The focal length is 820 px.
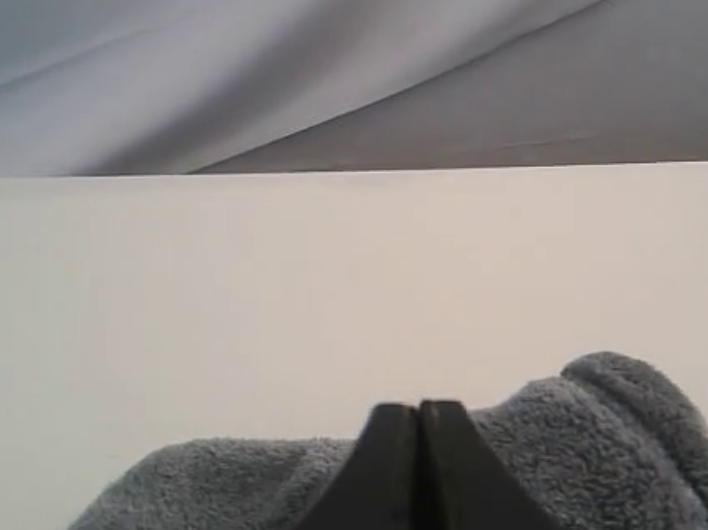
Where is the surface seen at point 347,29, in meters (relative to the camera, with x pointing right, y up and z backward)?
(-0.008, 0.297, -1.044)

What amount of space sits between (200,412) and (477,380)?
0.482 feet

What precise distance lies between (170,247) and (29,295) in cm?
9.9

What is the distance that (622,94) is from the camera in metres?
1.07

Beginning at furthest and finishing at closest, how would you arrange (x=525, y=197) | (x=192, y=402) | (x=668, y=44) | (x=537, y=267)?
1. (x=668, y=44)
2. (x=525, y=197)
3. (x=537, y=267)
4. (x=192, y=402)

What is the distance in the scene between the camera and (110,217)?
2.169ft

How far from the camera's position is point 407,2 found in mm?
1024

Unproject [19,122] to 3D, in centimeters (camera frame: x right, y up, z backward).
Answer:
(-44.1, 18.8, -113.0)

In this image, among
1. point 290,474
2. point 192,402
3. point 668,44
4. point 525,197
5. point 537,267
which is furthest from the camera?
point 668,44

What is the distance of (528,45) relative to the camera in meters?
1.05

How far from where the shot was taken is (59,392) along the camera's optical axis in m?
0.47

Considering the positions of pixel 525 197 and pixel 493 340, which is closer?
pixel 493 340

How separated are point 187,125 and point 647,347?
80.9cm

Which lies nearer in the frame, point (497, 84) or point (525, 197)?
point (525, 197)

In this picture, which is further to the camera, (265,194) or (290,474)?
(265,194)

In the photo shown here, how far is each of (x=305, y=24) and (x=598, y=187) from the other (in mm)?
533

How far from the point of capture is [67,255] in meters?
0.61

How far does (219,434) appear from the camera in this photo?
419 mm

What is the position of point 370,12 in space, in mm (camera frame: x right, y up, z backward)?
(21, 315, -1031)

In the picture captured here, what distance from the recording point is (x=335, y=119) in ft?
3.66

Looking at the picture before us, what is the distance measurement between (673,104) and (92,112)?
2.525 ft

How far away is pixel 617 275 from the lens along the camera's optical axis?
0.52m

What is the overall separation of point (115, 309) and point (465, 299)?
22.3 cm
